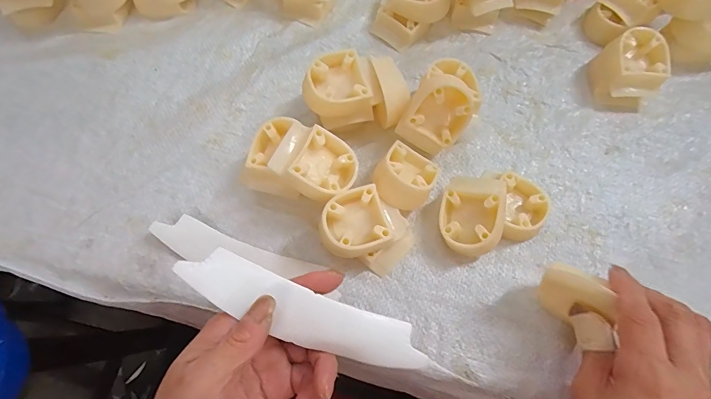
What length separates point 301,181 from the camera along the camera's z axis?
0.279 m

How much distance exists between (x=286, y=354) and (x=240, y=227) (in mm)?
121

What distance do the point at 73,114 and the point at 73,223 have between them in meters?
0.110

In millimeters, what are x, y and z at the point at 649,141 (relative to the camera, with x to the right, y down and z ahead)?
(269, -53, 350)

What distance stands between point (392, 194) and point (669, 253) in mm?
235

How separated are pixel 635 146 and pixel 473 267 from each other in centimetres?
19.5

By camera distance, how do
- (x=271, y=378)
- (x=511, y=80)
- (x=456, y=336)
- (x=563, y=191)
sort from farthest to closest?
(x=511, y=80)
(x=563, y=191)
(x=456, y=336)
(x=271, y=378)

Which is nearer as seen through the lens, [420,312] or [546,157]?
[420,312]

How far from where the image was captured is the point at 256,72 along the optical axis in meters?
0.369

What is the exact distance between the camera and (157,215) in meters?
0.319

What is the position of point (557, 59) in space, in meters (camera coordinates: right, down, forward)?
(0.207, -0.143, 0.390)

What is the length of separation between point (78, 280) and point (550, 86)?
1.503ft

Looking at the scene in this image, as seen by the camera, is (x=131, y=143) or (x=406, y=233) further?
(x=131, y=143)

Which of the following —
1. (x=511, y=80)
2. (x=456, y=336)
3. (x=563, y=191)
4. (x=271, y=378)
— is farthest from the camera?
(x=511, y=80)

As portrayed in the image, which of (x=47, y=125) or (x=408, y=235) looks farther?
(x=47, y=125)

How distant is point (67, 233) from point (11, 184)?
71mm

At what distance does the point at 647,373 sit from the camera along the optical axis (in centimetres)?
20.7

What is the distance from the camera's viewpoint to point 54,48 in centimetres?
37.9

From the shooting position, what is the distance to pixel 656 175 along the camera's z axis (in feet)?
1.110

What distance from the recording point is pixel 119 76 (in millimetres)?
364

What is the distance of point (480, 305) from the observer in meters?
0.296

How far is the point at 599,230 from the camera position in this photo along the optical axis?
0.320 m

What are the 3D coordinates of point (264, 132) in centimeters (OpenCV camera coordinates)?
(-7.3, -5.4, 30.7)
